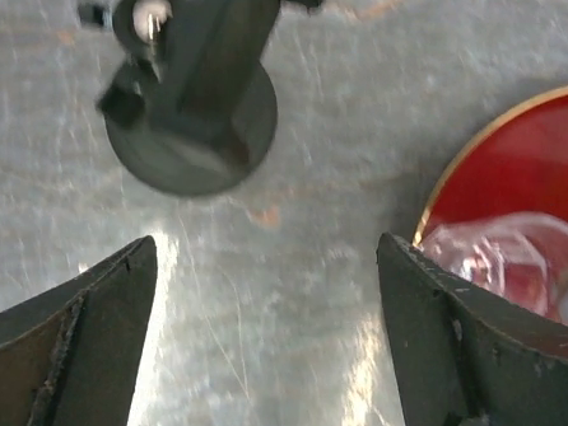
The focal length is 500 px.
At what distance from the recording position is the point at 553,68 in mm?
356

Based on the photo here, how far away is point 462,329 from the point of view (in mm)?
91

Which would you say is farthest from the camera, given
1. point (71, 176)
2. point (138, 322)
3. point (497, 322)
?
point (71, 176)

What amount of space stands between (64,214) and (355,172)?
19.7 cm

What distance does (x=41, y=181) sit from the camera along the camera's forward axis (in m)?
0.323

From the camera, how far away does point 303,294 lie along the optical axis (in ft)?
1.116

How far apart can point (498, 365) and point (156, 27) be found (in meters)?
0.135

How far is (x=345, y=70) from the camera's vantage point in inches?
13.45

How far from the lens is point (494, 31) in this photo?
35.2 cm

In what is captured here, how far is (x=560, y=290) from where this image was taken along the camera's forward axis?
0.295 meters

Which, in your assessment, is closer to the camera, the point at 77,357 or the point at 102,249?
the point at 77,357

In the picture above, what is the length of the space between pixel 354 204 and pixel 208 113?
208 mm

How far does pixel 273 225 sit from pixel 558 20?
25.5 cm

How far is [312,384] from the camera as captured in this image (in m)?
0.341

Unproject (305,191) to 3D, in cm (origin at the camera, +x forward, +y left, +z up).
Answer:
(34.0, -1.4, 1.5)

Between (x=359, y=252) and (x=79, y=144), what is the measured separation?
7.93 inches

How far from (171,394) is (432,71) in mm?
283

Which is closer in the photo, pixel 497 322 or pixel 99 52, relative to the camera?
pixel 497 322

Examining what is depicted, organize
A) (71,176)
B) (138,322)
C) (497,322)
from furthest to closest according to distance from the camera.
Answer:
1. (71,176)
2. (138,322)
3. (497,322)

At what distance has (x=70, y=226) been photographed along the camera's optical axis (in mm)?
325

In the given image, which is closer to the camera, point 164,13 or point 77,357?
point 77,357

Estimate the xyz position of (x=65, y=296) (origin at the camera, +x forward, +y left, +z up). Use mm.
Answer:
(100, 44, -17)

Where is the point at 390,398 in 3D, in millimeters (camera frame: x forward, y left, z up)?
(347, -72, -126)
